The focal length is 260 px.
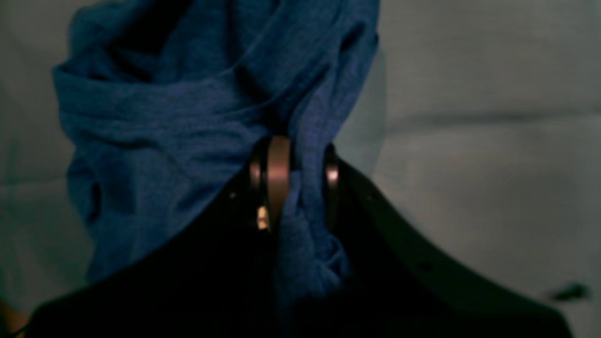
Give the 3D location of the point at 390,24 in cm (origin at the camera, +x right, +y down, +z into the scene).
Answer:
(4.4, -7.1, 12.6)

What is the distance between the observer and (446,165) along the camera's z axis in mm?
127

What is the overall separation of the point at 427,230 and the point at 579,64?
0.095 m

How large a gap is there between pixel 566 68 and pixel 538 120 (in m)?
0.023

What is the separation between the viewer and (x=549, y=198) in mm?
115

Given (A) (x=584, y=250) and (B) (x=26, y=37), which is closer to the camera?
(A) (x=584, y=250)

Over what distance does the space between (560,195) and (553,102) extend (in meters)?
0.041

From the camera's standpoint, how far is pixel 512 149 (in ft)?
0.383

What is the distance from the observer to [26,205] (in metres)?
0.233

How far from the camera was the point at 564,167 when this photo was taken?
4.38 inches

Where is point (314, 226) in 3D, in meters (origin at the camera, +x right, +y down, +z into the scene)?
(0.005, 0.021, 0.095)

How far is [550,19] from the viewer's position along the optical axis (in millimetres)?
106

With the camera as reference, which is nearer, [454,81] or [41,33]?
[454,81]

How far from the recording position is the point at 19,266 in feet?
0.763

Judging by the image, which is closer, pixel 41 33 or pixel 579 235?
pixel 579 235

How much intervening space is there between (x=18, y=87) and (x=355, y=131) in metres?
0.309

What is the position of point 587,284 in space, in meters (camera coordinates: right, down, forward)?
(0.130, 0.052, 0.114)

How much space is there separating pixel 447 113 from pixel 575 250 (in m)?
0.084

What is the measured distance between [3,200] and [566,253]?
414mm

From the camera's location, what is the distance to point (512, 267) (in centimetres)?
12.3

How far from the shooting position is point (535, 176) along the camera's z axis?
11.5 centimetres
